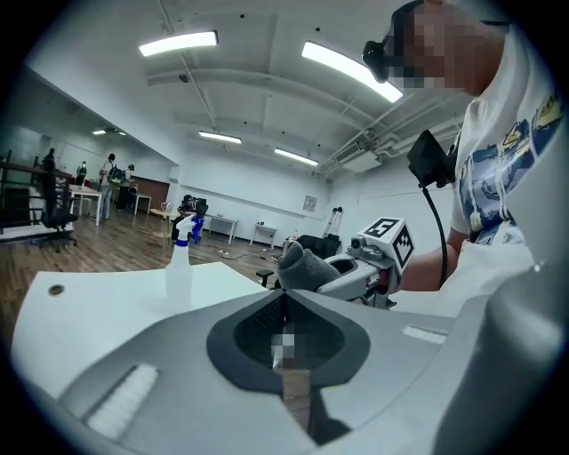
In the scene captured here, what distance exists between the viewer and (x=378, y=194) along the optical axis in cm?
262.8

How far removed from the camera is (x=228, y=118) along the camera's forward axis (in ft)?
9.53

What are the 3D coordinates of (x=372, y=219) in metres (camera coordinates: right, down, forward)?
(1.989, -0.129, 2.663)

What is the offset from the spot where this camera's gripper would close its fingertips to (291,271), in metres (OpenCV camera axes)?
(0.002, 0.007, 0.058)

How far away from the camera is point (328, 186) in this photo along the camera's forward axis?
491.1cm

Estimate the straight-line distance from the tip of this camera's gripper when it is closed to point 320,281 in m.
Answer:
0.07

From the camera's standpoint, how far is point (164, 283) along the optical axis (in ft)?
1.31

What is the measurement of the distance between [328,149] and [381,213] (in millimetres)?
2292

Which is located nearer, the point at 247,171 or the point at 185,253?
the point at 185,253

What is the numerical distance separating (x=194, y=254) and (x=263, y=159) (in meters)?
3.73

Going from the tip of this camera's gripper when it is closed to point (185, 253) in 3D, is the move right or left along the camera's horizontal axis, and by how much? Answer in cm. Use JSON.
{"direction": "left", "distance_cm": 28.5}

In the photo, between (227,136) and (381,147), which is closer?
(381,147)

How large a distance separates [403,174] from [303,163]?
9.957 feet

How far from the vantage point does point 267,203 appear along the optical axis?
181.98 inches

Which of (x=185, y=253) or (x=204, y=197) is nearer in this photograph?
(x=185, y=253)

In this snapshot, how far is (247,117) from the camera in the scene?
2827mm

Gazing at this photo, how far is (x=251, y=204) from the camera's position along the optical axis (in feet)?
14.99

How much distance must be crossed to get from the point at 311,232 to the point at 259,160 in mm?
3252

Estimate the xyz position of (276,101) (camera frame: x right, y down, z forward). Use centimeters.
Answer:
(-13.6, -256.6, 220.6)

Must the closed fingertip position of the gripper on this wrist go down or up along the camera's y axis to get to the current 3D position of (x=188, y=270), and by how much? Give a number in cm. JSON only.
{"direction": "down", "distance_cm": 8.1}

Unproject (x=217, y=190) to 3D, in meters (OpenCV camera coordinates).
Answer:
(-2.286, -1.188, 4.296)

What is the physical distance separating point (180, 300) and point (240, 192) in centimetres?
449.0

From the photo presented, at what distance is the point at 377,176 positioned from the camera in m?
2.72

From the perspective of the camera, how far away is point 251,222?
15.194ft

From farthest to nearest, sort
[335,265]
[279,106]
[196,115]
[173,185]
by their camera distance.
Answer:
[173,185], [196,115], [279,106], [335,265]

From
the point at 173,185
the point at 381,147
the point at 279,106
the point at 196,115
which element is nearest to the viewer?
the point at 381,147

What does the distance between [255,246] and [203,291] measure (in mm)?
3965
